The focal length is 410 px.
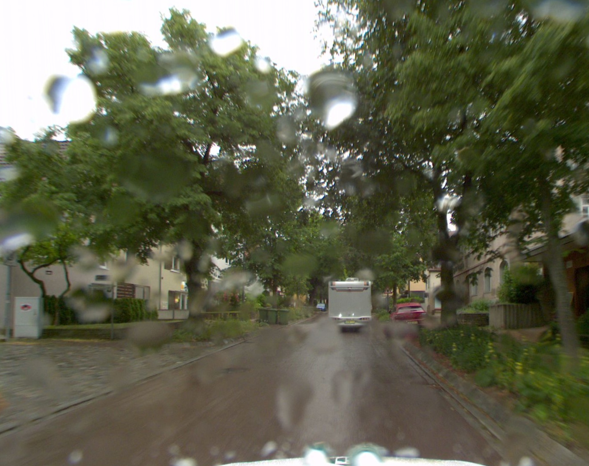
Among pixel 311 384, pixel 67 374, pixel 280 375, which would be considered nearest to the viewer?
pixel 311 384

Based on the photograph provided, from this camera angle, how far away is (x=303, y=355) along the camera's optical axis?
1165 centimetres

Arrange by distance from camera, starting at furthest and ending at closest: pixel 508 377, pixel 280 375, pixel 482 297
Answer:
pixel 482 297
pixel 280 375
pixel 508 377

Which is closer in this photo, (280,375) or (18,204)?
(280,375)

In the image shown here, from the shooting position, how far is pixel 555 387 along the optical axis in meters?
4.22

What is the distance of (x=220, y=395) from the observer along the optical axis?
6859 mm

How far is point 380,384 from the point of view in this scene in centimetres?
731

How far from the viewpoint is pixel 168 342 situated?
14.1 meters

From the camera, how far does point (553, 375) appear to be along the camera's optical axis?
3981 mm

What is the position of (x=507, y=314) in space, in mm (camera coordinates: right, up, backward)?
(9899, -3673, -17855)

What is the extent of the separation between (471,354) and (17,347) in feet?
44.0

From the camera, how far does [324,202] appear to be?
10.3 metres

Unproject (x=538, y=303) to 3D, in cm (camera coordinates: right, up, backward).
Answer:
(1121, -313, -1755)

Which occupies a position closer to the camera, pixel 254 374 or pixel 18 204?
pixel 254 374

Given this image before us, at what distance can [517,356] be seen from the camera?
5.72 m

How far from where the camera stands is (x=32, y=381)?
8.66 metres

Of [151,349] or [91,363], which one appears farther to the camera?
[151,349]

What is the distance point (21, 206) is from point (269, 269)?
53.2 feet

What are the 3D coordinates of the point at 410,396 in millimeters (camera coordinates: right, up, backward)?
(1910, -2626, -6299)

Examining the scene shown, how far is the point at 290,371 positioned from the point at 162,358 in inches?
182

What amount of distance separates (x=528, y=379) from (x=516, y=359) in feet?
3.98

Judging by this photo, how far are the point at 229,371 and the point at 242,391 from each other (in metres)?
2.25

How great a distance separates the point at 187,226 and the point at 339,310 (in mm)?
9565
